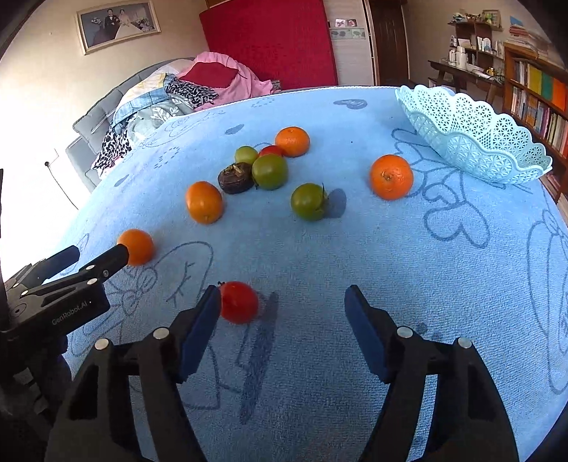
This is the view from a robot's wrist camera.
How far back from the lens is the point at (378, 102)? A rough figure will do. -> 33 centimeters
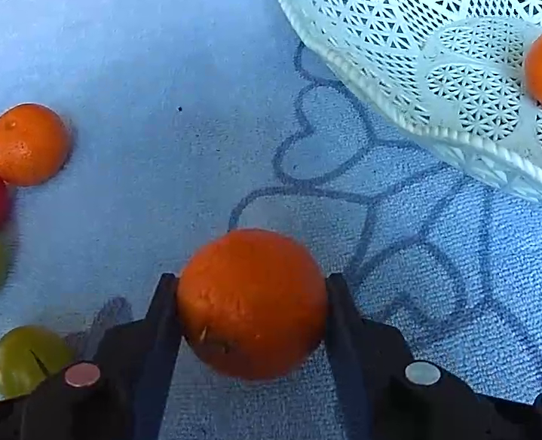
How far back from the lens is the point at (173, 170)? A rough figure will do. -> 18 centimeters
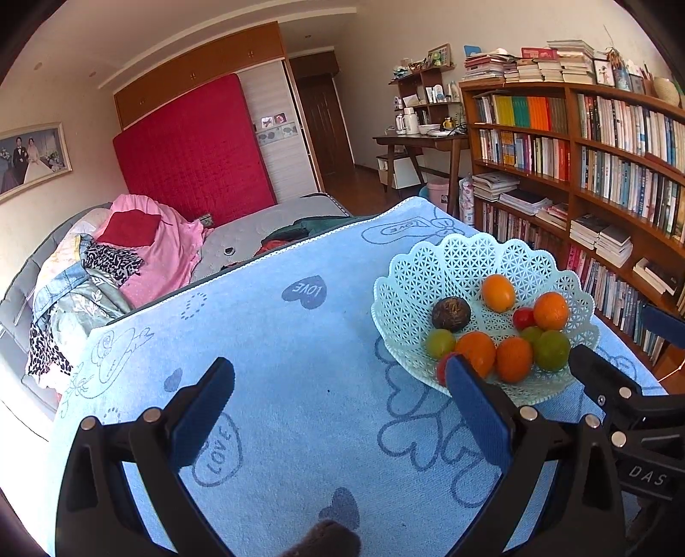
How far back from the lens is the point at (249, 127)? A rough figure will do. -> 241 centimeters
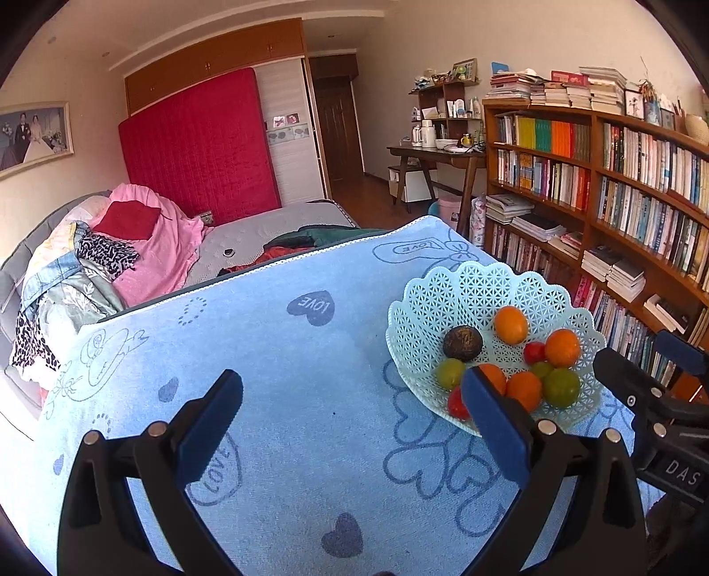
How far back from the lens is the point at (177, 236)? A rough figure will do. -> 150 centimeters
